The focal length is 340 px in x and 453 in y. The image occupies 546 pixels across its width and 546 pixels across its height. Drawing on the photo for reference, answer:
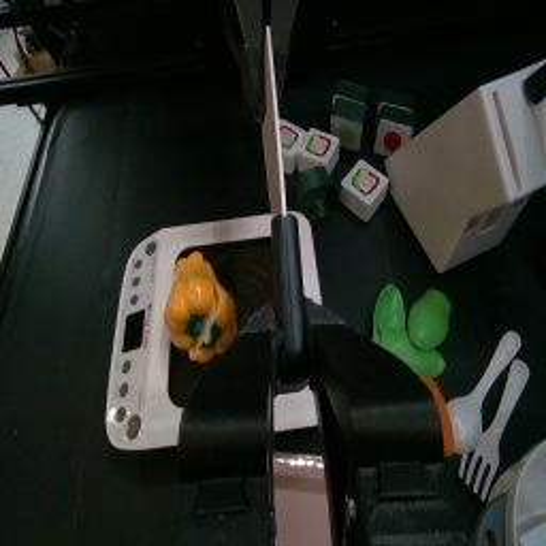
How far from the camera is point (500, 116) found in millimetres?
234

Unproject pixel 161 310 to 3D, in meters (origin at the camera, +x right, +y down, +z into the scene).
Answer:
(-0.096, 0.025, 0.284)

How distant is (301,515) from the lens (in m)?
0.234

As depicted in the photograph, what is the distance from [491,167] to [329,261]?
14.6 cm

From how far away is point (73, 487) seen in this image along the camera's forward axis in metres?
0.250

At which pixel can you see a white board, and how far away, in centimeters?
(150, 367), 26.3 centimeters

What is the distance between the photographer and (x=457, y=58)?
0.463 metres

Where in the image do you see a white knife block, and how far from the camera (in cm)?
(476, 154), 24.9 cm

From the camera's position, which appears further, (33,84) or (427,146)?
(33,84)

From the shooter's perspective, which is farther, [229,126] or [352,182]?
[229,126]

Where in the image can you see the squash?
(197, 299)

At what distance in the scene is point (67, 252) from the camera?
0.350 meters

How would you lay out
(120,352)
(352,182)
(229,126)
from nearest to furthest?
(120,352) < (352,182) < (229,126)

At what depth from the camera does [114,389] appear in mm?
264

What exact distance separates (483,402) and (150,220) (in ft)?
1.118

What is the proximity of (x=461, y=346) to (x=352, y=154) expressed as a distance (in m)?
0.192

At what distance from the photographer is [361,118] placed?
0.358 meters

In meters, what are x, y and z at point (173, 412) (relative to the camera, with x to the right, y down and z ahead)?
(-0.075, 0.079, 0.248)

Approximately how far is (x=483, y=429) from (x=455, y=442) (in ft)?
0.095

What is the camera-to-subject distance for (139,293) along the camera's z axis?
0.976ft
